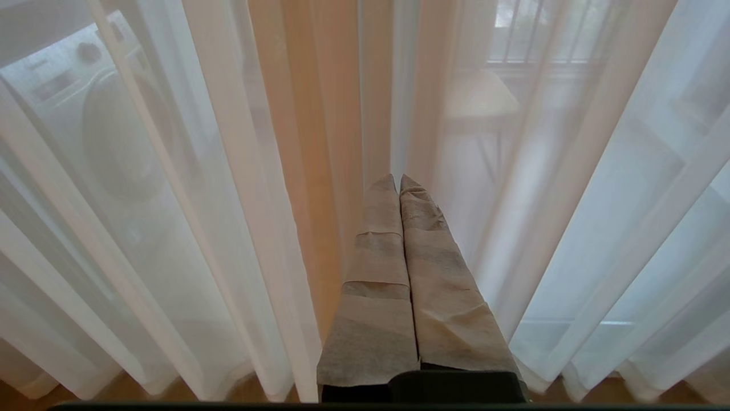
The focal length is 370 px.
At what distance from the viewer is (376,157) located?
60.8cm

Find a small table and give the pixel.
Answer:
[479, 100]

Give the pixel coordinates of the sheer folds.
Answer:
(570, 229)

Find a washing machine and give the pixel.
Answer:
[108,131]
